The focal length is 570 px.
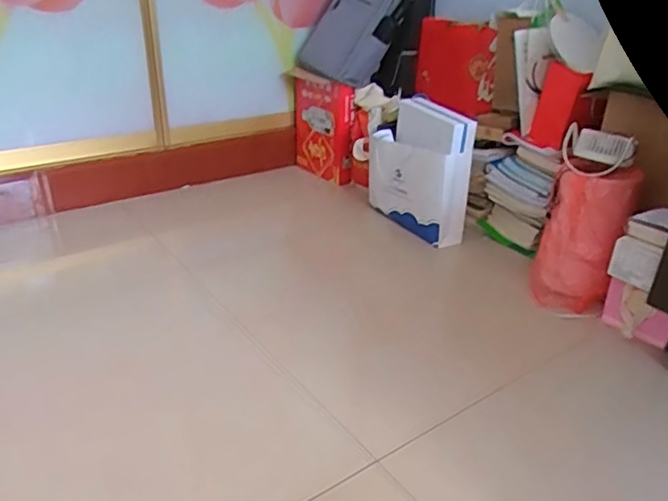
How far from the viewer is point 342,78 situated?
68.24 inches

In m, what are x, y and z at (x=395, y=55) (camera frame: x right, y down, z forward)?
(0.193, -0.614, 1.810)

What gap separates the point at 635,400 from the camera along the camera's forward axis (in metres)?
1.144

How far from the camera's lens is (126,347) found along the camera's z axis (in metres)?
1.397

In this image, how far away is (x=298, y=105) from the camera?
74.52 inches

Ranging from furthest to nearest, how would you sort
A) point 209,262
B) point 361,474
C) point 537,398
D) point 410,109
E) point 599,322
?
1. point 209,262
2. point 410,109
3. point 599,322
4. point 537,398
5. point 361,474

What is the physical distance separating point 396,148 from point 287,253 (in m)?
0.513

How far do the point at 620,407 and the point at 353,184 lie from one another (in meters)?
1.044

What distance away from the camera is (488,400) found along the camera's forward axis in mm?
1066

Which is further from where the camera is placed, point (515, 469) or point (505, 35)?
point (505, 35)

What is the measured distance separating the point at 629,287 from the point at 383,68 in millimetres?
992

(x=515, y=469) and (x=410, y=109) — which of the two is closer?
(x=515, y=469)

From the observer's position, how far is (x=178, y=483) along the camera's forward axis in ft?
4.197

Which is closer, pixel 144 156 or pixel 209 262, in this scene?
pixel 144 156

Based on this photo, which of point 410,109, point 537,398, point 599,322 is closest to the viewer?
point 537,398

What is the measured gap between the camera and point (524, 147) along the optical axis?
1.548 metres

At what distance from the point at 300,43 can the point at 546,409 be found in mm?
1356

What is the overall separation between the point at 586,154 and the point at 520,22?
466mm

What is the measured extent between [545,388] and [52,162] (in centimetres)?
123.2

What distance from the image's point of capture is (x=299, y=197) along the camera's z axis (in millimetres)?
1831

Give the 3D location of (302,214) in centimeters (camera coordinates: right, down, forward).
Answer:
(-10.1, -11.5, 183.3)

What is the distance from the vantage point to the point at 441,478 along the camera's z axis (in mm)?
917

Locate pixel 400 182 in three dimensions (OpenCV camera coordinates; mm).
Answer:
(180, -185, 1561)
